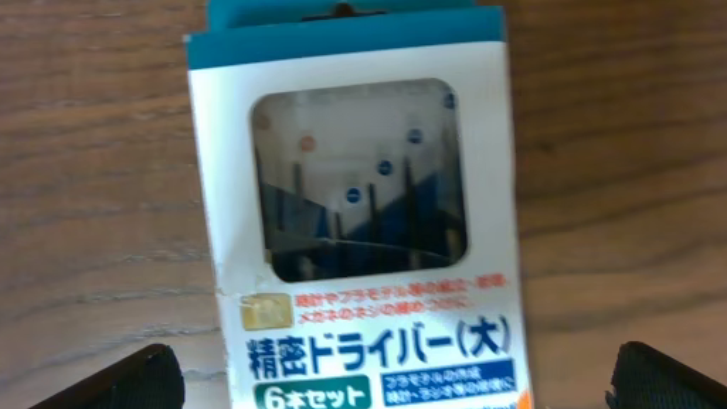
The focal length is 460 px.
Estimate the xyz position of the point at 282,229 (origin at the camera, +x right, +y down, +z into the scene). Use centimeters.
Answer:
(-2.0, 0.6, 11.5)

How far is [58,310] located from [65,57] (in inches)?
2.82

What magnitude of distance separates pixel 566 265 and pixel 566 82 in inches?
2.10

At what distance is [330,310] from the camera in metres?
0.110

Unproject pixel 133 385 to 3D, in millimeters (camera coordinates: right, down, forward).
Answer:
(-41, 33, 84)

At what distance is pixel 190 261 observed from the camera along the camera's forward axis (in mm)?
134

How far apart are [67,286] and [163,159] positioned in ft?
0.151

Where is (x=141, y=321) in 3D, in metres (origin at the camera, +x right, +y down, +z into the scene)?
(-0.064, 0.034, 0.134)

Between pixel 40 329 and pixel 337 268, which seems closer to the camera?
pixel 337 268

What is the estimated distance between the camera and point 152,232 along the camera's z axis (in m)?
0.134

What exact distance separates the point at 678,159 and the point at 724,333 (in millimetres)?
55

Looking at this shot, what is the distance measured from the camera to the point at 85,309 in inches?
5.30

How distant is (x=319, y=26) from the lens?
0.356 ft

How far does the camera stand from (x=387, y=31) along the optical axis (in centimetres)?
10.8

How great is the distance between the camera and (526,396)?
0.110m

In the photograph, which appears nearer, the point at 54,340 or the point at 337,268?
the point at 337,268

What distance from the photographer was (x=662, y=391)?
0.262 ft

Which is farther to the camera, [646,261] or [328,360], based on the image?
[646,261]

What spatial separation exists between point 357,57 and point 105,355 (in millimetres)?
110

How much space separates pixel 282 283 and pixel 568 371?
8.9 cm

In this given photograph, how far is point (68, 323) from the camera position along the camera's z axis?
13.5cm
